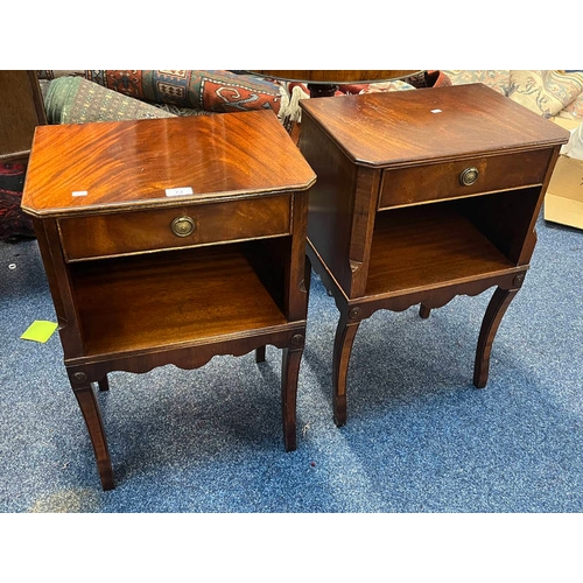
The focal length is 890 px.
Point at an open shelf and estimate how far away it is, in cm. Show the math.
Pixel: (171, 297)
Opposite edges: (78, 304), (267, 290)
Size in pixels = √((267 - 78)² + (304 - 290)²) = 190 px
Actual size ≈ 31.7 cm
Distance from the camera = focal length · actual size / size in pixels = 890 · 31.7 / 190 = 148.5 cm
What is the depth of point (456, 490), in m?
1.609
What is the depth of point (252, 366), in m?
1.853
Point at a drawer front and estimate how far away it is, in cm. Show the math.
Pixel: (173, 227)
Opposite edges: (61, 239), (289, 213)
Size in pixels = √((289 - 61)² + (239 - 213)²) = 229 px
Actual size ≈ 33.5 cm
Distance from the camera = focal length · actual size / size in pixels = 890 · 33.5 / 229 = 130.2 cm
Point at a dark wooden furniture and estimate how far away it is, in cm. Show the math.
Pixel: (170, 247)
Opposite edges: (111, 485), (156, 121)
Size in pixels = √((156 - 111)² + (485 - 121)²) = 367 px
Actual size ≈ 57.5 cm
Distance from the camera = focal length · actual size / size in pixels = 890 · 57.5 / 367 = 139.4 cm
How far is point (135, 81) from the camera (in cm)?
214.3
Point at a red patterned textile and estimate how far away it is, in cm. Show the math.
Pixel: (192, 89)
Opposite edges: (85, 75), (279, 98)
Size in pixels = √((279 - 85)² + (98 - 75)²) = 195 px
Actual size ≈ 46.6 cm
Distance from the camera = focal length · actual size / size in pixels = 890 · 46.6 / 195 = 212.7 cm
